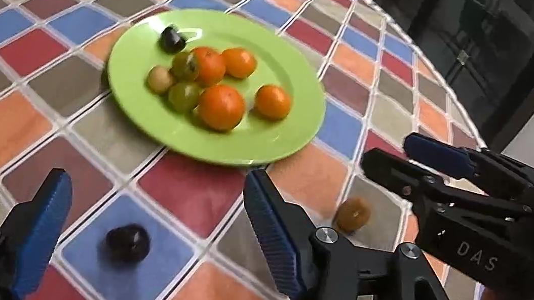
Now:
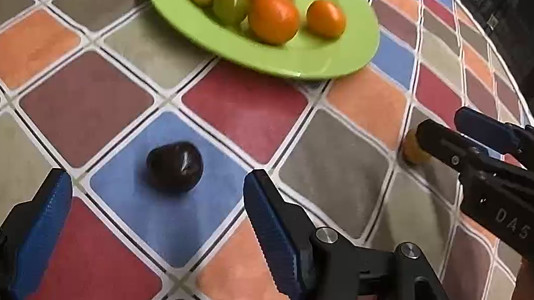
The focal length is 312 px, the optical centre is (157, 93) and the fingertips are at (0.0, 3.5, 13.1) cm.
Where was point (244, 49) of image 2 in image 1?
[192, 139]
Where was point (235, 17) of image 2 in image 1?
[188, 105]
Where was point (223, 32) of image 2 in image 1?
[175, 121]
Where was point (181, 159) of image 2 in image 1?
[132, 237]
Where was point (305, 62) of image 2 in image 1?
[248, 147]
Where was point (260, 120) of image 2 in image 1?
[203, 202]
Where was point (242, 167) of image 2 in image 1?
[185, 241]
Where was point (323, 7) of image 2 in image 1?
[269, 92]
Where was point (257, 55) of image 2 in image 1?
[203, 145]
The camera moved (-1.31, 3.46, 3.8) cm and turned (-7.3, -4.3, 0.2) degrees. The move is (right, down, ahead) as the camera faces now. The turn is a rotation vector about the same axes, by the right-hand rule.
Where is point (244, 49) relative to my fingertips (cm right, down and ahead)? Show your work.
In image 1: (192, 139)
Lens distortion: small
With the camera's turn undone = (192, 139) rotated by (7.3, 4.3, -0.2) degrees = (216, 99)
Shift in y = 99 - 49 = 50 px
Pixels from centre = 99 - 93 = 6 px
Depth = (focal length * move down - pixels from centre * move ahead) / shift = (312 * 3.46 - 6 * 3.8) / 50 = (1079.52 - 22.8) / 50 = 1056.72 / 50 = 21.1 cm
Right of the camera ≈ 6.1 cm
Down from the camera ≈ -3.1 cm
From the fingertips = (right, down, depth) - fingertips = (6.1, -3.1, 21.1) - (0.0, 3.5, 13.1) = (6.1, -6.6, 8.0) cm
Between the fingers? no
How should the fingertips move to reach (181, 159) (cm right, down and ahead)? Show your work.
In image 1: (132, 237)
Lens distortion: too large to triangulate
Depth by eye ≈ 14.9 cm
Right of the camera = (x - centre x) * depth / focal length = (181 - 157) * 14.9 / 312 = 1.1 cm
Down from the camera = (y - centre y) * depth / focal length = (159 - 93) * 14.9 / 312 = 3.2 cm
From the fingertips = (right, down, depth) - fingertips = (1.1, 3.2, 14.9) - (0.0, 3.5, 13.1) = (1.1, -0.3, 1.8) cm
Between the fingers? no
